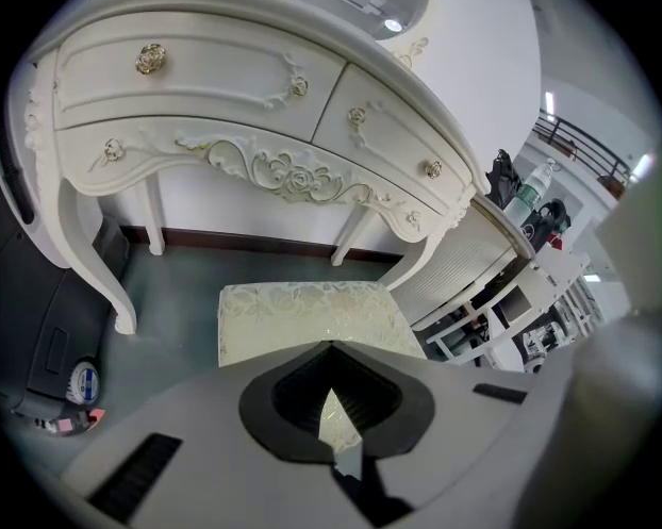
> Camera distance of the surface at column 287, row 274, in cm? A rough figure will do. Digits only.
84
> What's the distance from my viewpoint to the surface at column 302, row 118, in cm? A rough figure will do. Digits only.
16
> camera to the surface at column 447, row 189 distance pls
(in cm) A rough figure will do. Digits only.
29
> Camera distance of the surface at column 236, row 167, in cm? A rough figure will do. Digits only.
17
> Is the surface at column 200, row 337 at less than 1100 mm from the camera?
yep
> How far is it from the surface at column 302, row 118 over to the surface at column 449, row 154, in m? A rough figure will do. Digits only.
0.27
